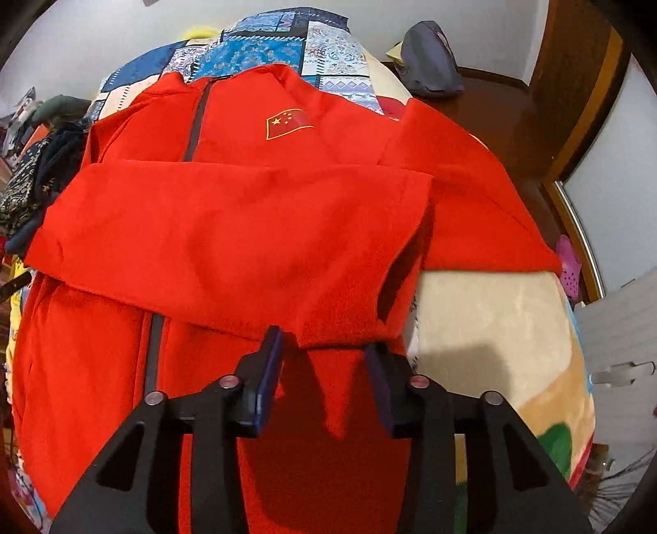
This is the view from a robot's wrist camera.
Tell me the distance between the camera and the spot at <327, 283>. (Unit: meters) 0.125 m, roughly.
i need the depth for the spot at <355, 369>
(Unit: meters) It's about 0.121 m away.
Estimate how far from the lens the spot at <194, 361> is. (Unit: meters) Depth: 0.120 m.
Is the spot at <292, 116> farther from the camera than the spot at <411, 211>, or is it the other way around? The spot at <292, 116>.
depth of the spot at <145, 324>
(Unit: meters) 0.129 m, roughly.
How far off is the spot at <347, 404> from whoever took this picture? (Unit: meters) 0.114 m or so.
